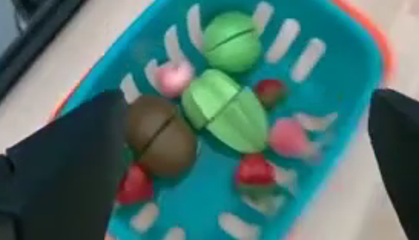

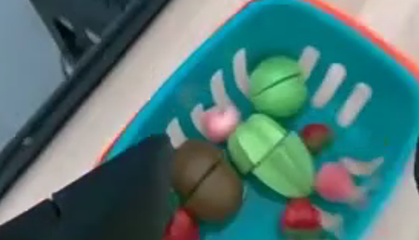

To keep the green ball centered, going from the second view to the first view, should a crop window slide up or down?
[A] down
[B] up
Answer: B
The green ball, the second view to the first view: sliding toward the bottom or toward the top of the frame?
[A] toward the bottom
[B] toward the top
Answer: B
